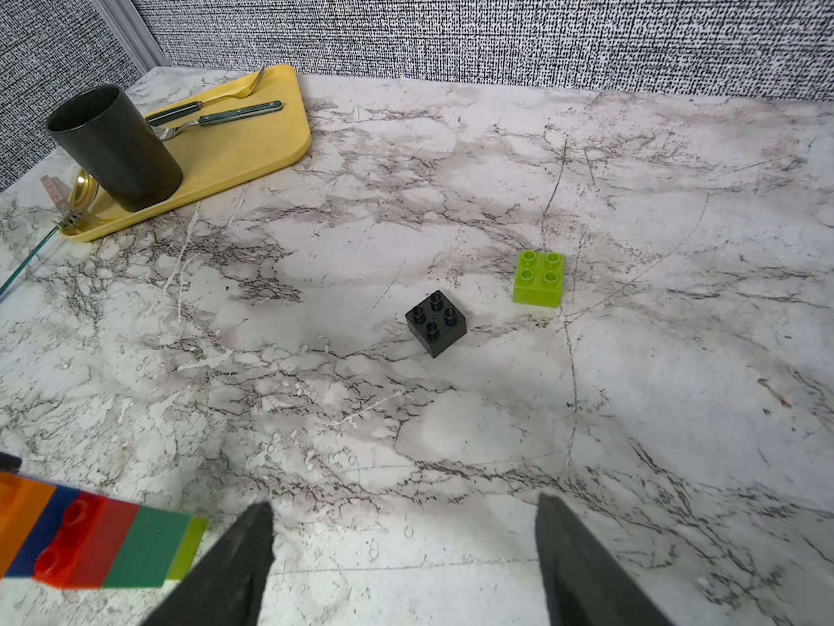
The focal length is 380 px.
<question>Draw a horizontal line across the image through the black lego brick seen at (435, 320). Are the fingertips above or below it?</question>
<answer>Below.</answer>
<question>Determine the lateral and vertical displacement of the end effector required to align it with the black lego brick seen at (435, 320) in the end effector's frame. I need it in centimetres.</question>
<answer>Right 2.2 cm and down 3.9 cm.</answer>
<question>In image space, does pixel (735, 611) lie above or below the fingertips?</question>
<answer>Below.</answer>
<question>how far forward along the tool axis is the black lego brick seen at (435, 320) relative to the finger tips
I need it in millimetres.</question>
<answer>179 mm.</answer>
